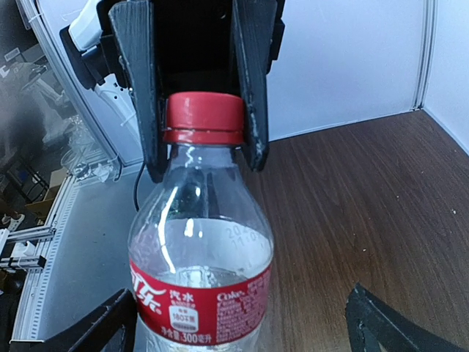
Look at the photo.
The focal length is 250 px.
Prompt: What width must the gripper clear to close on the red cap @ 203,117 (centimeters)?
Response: 1.7 cm.

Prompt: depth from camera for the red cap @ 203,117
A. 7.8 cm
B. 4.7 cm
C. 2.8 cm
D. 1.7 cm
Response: A

